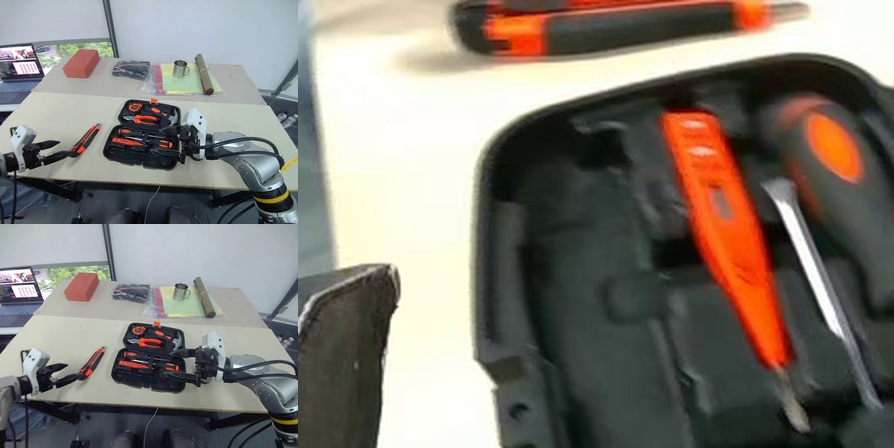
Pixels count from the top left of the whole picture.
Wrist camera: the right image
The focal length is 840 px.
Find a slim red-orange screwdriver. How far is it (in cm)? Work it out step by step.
Pixel: (723, 218)
Edges: (715, 279), (770, 258)
Size in the image = √((770 − 715)² + (279 − 258)²) = 59 px
Actual size ≈ 1.8 cm
Depth = focal length × actual size / size in the image = 840 × 1.8 / 59 = 25.6 cm
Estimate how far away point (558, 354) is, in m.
0.247
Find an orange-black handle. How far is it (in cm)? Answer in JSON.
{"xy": [828, 155], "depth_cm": 26.1}
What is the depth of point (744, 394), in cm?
21.4
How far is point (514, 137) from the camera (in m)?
0.281
